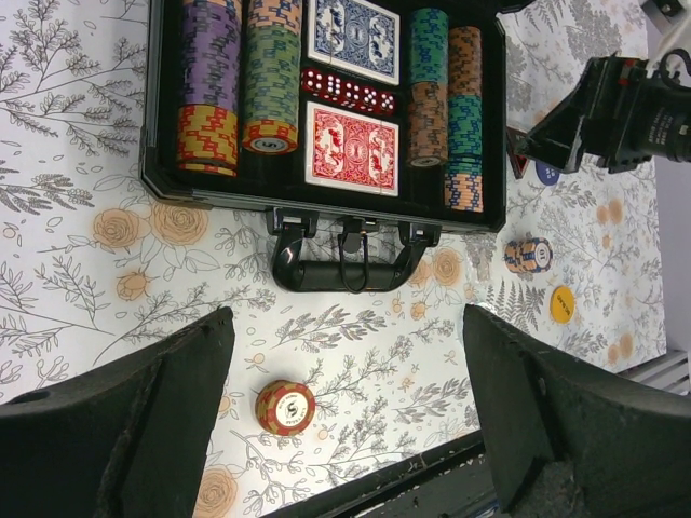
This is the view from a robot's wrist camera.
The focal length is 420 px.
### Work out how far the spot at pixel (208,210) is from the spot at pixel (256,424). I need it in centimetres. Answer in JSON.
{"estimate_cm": 16.7}

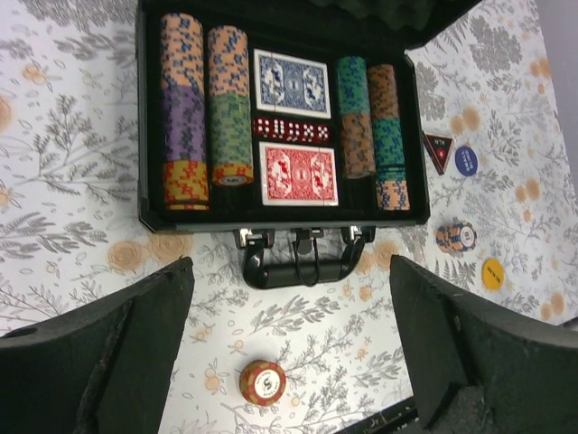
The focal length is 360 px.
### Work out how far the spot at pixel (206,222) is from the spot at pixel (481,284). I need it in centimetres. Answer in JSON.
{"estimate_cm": 43.1}

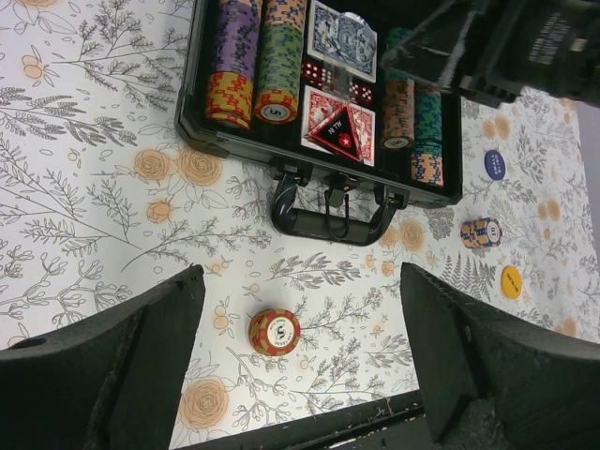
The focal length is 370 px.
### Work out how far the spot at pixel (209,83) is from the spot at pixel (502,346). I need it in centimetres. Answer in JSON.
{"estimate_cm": 29.5}

